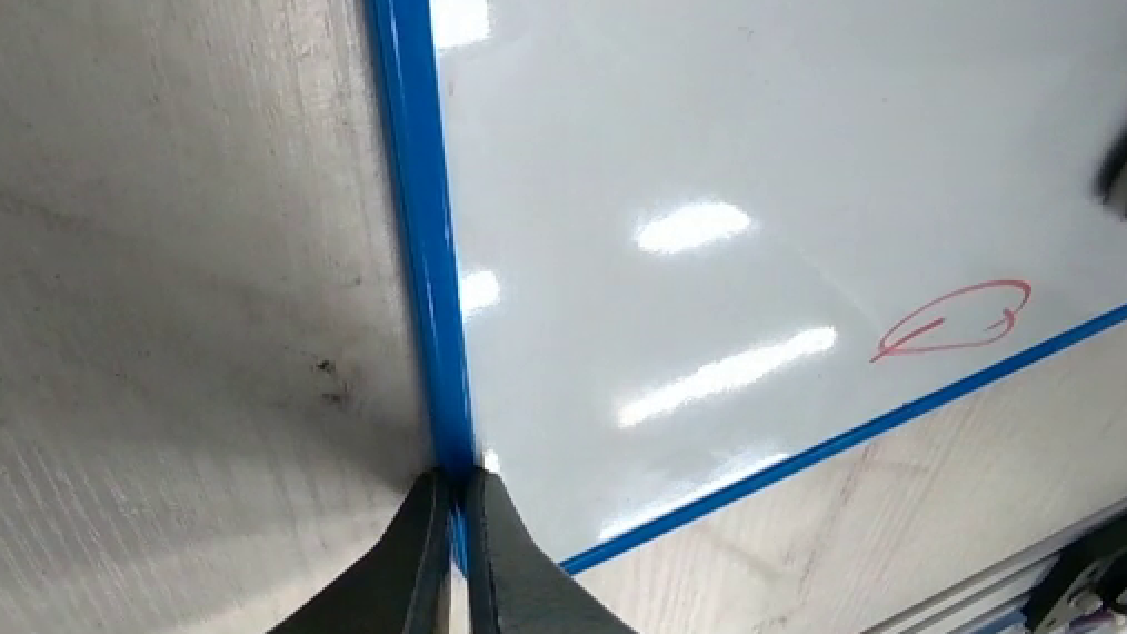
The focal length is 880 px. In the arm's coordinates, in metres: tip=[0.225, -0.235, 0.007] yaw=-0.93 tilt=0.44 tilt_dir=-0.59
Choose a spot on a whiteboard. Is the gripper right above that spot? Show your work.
Whiteboard: pixel (785, 101)
Spot straight below the gripper: (426, 477)
Offset right in the picture ~ 0.056 m
Offset up in the picture ~ 0.060 m
Picture right, in the arm's axes = (cos(yaw), sin(yaw)) = (cos(-0.93), sin(-0.93)) = (0.598, -0.802)
Picture up, in the arm's axes = (-sin(yaw), cos(yaw)) = (0.802, 0.598)
Move = offset right * picture right + offset up * picture up = 0.056 * (0.598, -0.802) + 0.060 * (0.802, 0.598) = (0.082, -0.009) m
New position = tip + move = (0.225, -0.235) + (0.082, -0.009) = (0.307, -0.244) m
Length of the move = sqrt(0.082**2 + (-0.009)**2) = 0.082 m
Lined up (within 0.02 m)? 0.082 >= 0.02, so no
